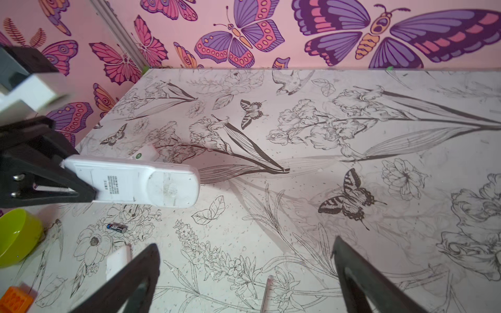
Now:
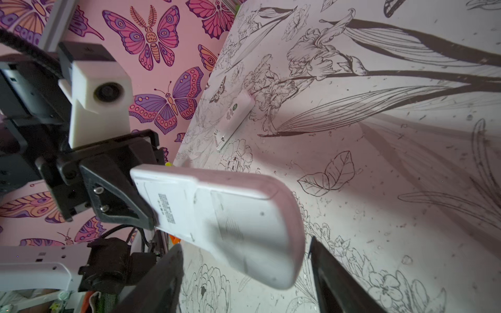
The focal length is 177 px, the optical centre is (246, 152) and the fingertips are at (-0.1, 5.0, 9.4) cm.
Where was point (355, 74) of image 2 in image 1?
[227, 153]
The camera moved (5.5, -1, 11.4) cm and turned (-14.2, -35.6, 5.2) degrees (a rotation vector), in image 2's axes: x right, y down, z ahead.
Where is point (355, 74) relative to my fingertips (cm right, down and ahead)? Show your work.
In image 1: (227, 153)
Lens distortion: small, but non-square pixels can throw off triangulation
Depth ≈ 20.6 cm
Right of the camera ≈ 12.8 cm
Down from the camera ≈ -8.6 cm
From the fingertips = (right, down, depth) - fingertips = (12.8, -8.6, 20.6) - (-0.1, 5.0, 9.4) = (12.9, -13.6, 11.2) cm
Between the fingers? no
